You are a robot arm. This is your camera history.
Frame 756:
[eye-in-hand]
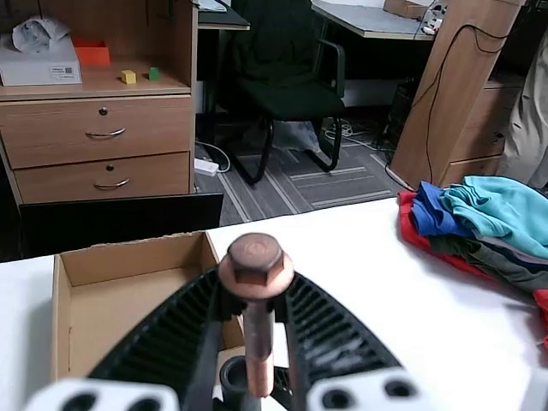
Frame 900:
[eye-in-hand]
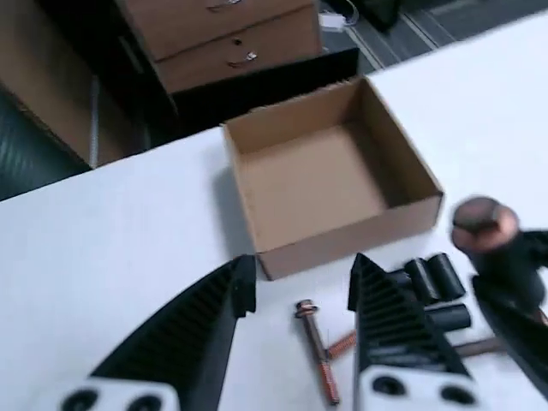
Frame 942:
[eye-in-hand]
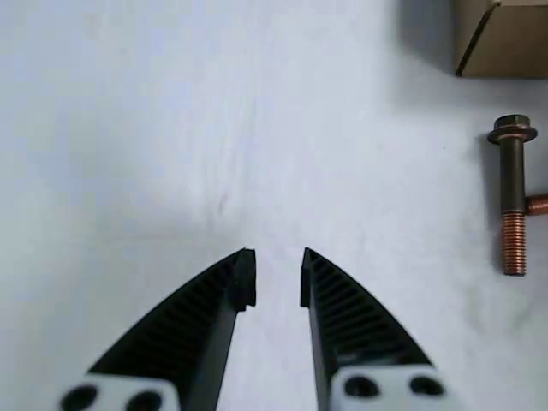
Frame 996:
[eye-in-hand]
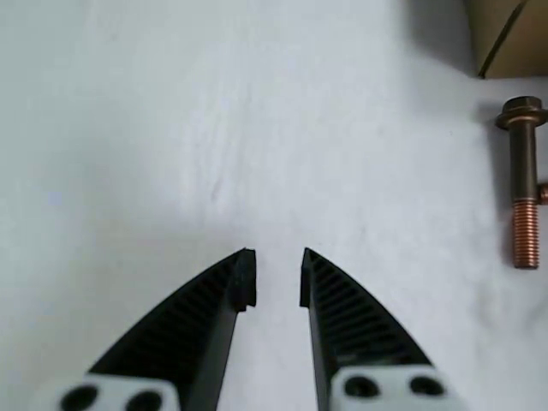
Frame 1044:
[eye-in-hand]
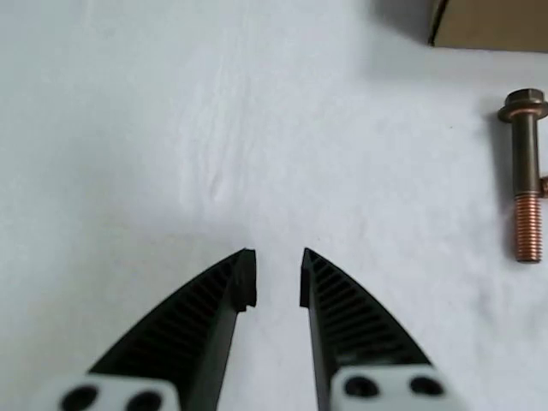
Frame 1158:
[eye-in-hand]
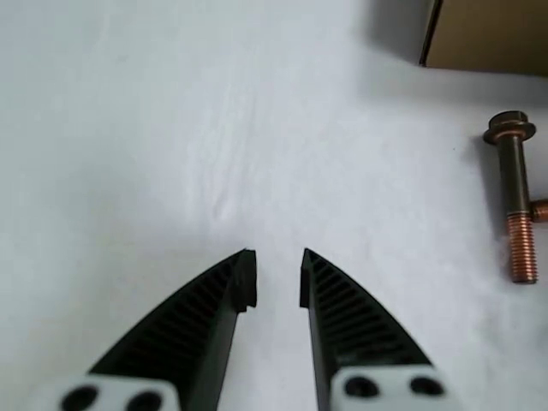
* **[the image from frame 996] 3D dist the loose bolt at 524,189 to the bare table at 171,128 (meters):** 0.18
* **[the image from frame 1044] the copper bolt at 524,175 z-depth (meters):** 0.17
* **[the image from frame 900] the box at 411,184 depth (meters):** 0.34
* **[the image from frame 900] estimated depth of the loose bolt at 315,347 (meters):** 0.29
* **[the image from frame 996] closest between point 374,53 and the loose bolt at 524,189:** loose bolt at 524,189
